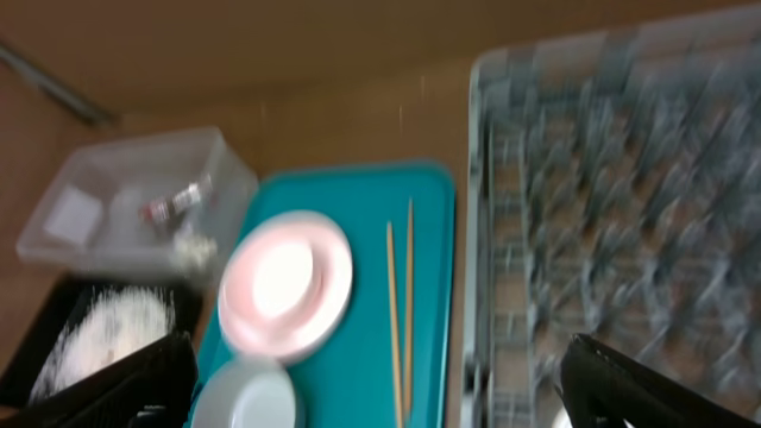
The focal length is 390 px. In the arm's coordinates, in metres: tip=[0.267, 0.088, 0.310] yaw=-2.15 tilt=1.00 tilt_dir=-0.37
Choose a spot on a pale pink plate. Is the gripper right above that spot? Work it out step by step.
Pale pink plate: at (287, 278)
Spot straight below the gripper: (471, 411)
Offset right in the image ~ -0.215 m
Offset up in the image ~ 0.155 m
Image right, in the arm's axes = (cos(yaw), sin(yaw)) = (cos(-2.15), sin(-2.15)) = (-0.547, -0.837)
Image up, in the arm's axes = (-sin(yaw), cos(yaw)) = (0.837, -0.547)
Move = offset right * image right + offset up * image up = -0.215 * (-0.547, -0.837) + 0.155 * (0.837, -0.547) = (0.247, 0.095) m
New position = tip + move = (0.267, 0.088) + (0.247, 0.095) = (0.514, 0.183) m
Distance to move = sqrt(0.247**2 + 0.095**2) = 0.265 m
Lined up (within 0.02 m)? 0.265 >= 0.02, so no
